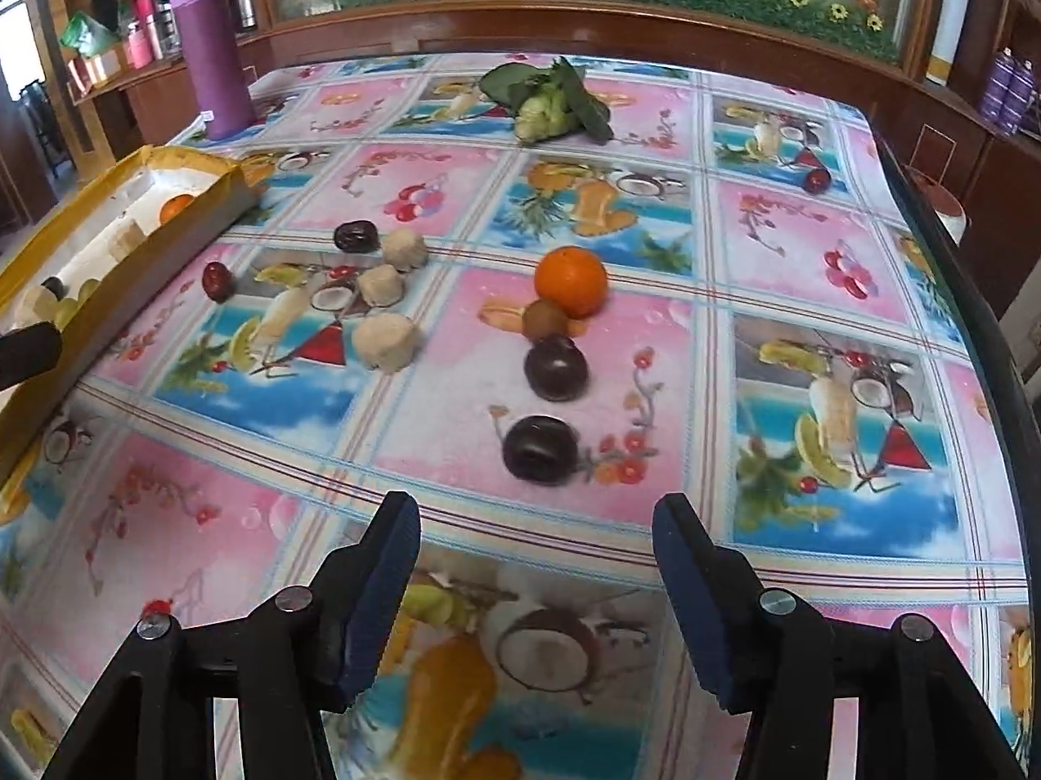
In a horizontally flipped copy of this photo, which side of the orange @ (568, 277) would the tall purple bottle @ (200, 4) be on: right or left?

right

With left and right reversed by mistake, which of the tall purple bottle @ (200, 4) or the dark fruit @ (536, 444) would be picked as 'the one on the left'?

the dark fruit

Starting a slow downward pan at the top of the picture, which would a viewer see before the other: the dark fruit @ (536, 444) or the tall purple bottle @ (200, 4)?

the tall purple bottle

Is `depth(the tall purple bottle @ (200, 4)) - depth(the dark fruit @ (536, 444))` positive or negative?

positive

